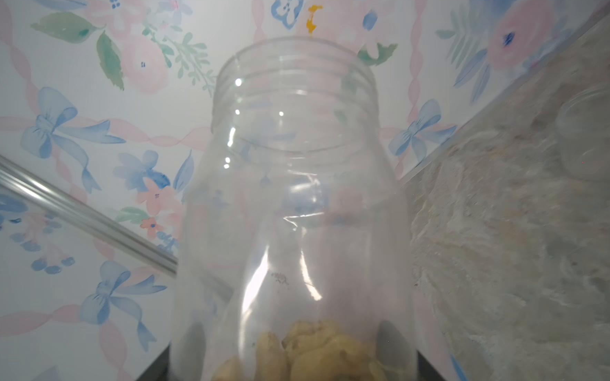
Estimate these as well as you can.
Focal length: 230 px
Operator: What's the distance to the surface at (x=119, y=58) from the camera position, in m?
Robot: 0.423
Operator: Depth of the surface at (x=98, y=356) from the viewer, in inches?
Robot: 14.6
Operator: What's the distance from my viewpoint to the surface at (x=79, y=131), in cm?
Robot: 45.3
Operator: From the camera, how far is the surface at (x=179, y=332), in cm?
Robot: 25.2
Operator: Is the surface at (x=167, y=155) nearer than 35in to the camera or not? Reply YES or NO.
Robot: YES
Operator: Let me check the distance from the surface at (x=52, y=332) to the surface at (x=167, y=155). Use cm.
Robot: 35.1
